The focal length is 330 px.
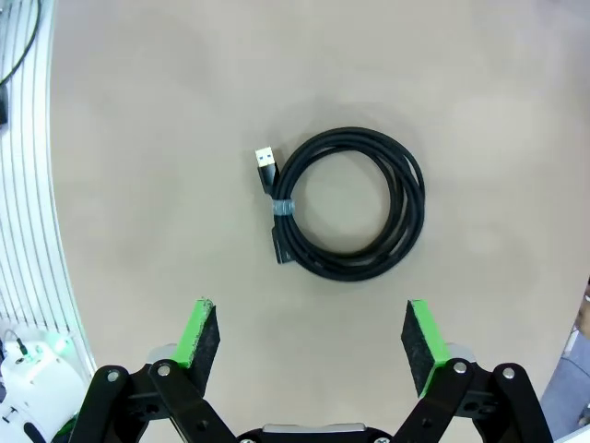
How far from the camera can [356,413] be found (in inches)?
13.22

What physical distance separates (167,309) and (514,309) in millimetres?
357

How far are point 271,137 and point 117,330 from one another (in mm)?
250

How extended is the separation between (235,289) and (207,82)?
17.6cm

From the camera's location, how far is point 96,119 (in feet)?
0.813

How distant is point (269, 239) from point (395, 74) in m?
0.170

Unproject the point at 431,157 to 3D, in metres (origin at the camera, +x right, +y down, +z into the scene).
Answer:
(0.111, -0.058, 0.258)

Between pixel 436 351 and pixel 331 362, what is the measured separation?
0.765 ft

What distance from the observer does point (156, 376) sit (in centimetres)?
9.0

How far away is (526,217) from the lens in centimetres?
27.2

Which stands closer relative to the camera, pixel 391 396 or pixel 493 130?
pixel 493 130

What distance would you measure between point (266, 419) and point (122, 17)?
1.414 feet

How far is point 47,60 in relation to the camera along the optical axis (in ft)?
1.173

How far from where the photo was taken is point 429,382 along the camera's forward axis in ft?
0.324

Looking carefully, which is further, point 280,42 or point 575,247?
point 575,247

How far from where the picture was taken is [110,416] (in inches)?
2.85

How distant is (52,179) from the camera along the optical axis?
0.262m

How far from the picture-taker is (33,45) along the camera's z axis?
34.9cm

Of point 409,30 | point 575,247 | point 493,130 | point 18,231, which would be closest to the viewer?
point 409,30

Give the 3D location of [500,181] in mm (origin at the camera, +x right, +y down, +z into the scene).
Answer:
(183, -41, 263)

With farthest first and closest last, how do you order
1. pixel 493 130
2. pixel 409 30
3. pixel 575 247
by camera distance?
pixel 575 247, pixel 493 130, pixel 409 30

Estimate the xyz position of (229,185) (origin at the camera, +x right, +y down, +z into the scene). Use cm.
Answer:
(-5.4, -3.3, 26.6)
